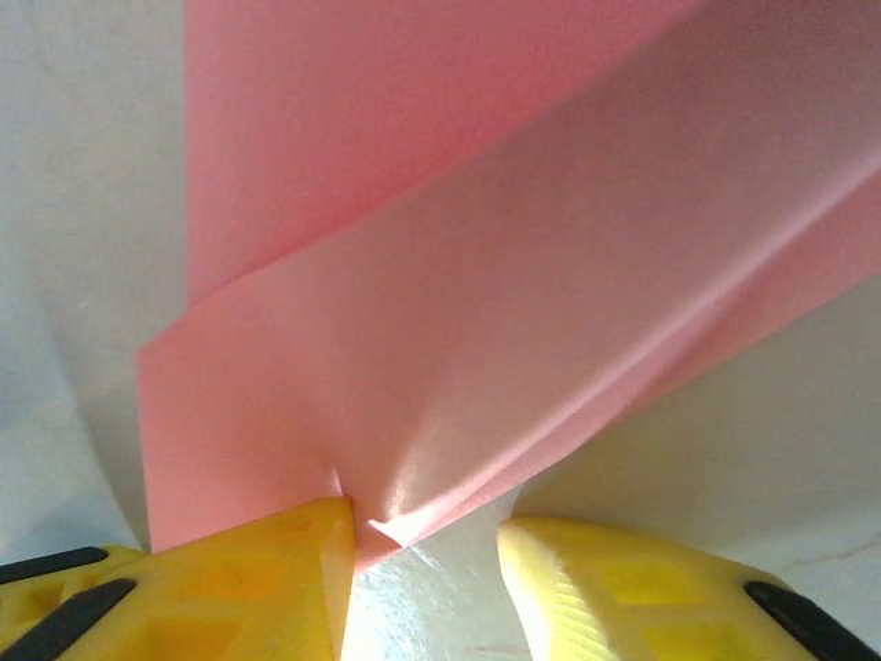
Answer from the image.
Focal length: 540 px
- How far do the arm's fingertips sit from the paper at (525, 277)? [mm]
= 52
